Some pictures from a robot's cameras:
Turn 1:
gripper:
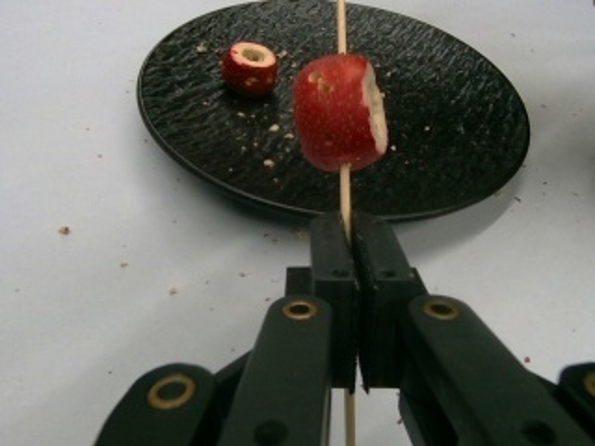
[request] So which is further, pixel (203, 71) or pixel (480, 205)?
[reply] pixel (203, 71)
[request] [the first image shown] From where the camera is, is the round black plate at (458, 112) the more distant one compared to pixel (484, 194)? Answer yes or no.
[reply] yes
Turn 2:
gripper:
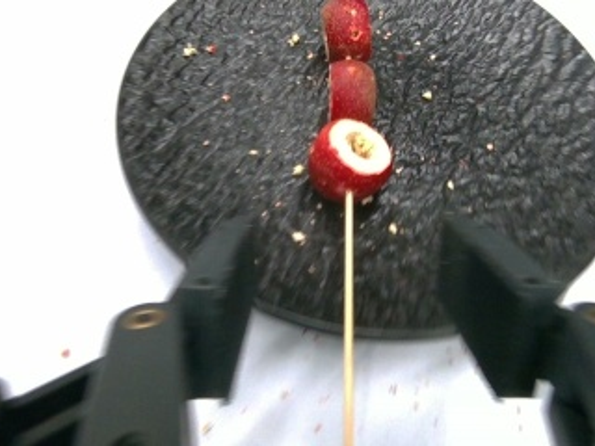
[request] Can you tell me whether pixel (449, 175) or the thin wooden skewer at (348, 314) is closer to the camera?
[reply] thin wooden skewer at (348, 314)
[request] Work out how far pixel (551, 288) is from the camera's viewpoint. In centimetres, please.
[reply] 6.9
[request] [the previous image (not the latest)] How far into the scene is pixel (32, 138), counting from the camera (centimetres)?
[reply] 20.5
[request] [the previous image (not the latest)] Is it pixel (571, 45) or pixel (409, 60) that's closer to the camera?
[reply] pixel (409, 60)
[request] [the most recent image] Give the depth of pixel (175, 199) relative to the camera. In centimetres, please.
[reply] 14.5
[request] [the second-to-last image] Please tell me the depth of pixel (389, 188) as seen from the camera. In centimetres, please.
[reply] 17.8
